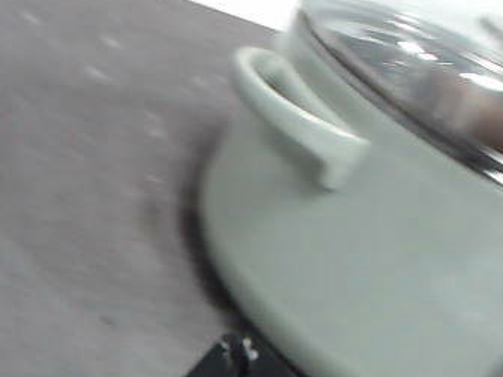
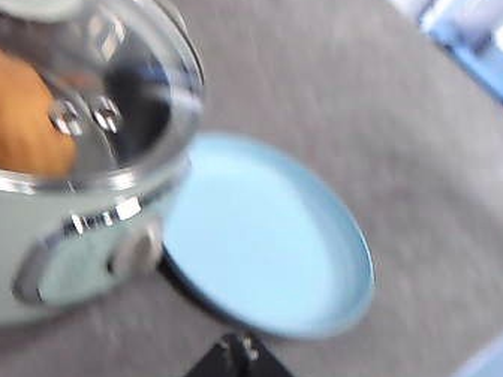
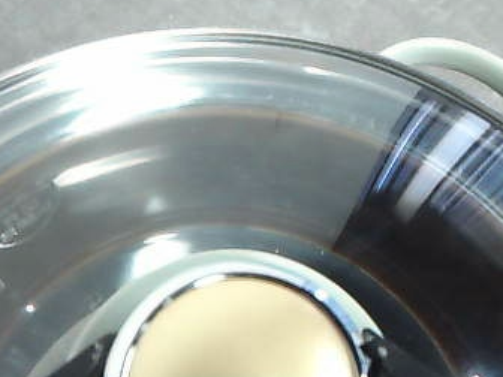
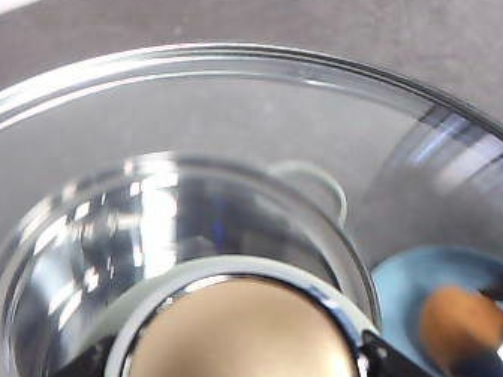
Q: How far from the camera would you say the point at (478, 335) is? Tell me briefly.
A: Around 51.2 cm.
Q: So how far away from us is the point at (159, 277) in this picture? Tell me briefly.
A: About 12.1 cm.
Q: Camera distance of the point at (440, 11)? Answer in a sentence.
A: It's roughly 87.1 cm from the lens.
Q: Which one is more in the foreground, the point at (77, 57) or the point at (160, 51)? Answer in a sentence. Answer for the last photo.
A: The point at (160, 51) is closer to the camera.
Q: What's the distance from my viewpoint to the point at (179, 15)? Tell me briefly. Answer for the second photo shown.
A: 74.4 cm.
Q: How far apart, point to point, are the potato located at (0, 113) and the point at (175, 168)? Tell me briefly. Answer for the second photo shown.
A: approx 9.8 cm
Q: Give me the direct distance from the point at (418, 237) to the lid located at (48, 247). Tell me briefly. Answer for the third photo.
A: 11.9 cm or so.
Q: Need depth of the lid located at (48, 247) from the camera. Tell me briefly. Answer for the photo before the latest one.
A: About 20.8 cm from the camera.
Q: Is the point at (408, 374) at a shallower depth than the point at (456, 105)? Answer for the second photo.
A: yes
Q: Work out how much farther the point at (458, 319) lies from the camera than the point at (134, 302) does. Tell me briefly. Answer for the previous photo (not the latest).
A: Just about 9.5 cm.
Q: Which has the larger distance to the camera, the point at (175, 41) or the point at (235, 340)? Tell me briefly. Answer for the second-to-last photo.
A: The point at (175, 41), I'd say.
